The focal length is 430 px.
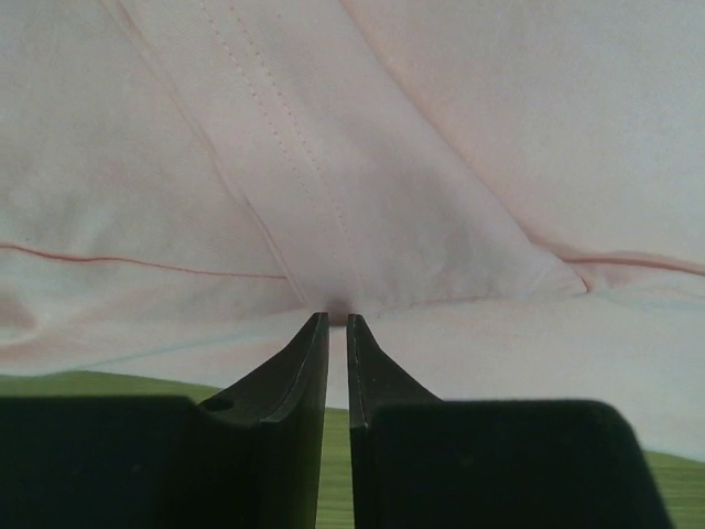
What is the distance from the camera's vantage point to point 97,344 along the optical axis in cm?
16.3

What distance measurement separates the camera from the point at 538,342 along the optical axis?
0.598 ft

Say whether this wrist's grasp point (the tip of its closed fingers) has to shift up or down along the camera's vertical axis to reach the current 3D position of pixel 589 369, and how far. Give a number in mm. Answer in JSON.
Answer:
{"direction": "down", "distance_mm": 26}

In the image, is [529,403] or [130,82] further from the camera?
[130,82]

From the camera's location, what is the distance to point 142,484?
0.032 m

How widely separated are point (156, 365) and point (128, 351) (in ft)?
0.045

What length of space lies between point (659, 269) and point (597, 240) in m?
0.031

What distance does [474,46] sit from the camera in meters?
0.125

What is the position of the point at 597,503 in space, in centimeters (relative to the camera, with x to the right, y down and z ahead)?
(1.7, 1.6, 2.9)

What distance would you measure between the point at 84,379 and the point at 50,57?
4.94 inches

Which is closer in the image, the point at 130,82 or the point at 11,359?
the point at 130,82

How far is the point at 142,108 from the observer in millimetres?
129

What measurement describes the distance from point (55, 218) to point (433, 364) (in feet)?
0.499

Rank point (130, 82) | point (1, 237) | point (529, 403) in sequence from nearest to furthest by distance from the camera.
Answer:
point (529, 403) → point (130, 82) → point (1, 237)

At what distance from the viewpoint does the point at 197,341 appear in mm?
167

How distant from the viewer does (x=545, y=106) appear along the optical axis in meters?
0.133

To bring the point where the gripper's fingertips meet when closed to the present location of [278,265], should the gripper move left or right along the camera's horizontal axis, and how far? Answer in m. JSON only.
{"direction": "left", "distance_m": 0.021}

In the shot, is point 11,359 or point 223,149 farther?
point 11,359

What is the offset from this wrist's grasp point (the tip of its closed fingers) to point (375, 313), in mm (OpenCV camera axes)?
(14, -2, 17)

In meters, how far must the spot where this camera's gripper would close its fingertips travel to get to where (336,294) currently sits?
0.015

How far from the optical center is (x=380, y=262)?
153mm

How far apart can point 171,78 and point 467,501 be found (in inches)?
5.24

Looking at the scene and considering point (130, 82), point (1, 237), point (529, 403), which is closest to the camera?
point (529, 403)

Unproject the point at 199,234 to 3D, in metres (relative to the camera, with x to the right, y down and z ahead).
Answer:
(-0.054, -0.012, 0.149)

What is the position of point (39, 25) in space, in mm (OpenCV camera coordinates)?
(-87, -67, 117)

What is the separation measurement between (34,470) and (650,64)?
167 millimetres

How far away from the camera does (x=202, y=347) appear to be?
17.1 cm
